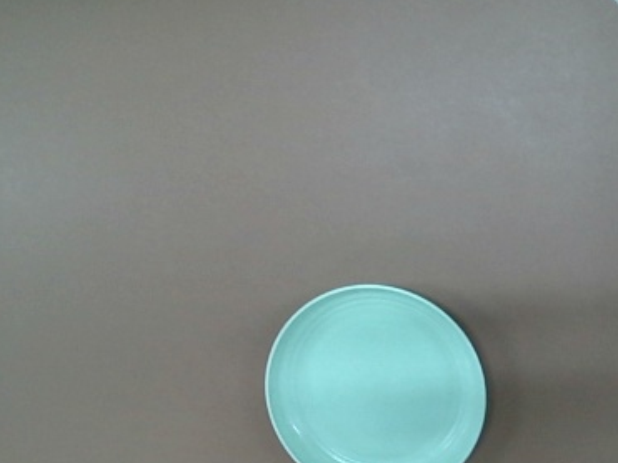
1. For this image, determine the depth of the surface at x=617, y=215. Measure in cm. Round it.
51 centimetres
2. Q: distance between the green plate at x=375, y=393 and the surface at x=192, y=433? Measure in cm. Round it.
20 centimetres
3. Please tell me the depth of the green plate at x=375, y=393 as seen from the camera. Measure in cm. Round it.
57 centimetres
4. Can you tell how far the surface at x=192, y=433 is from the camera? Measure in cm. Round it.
64 centimetres
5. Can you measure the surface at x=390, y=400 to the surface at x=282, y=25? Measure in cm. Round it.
34 centimetres
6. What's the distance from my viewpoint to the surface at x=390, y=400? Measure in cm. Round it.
57 centimetres
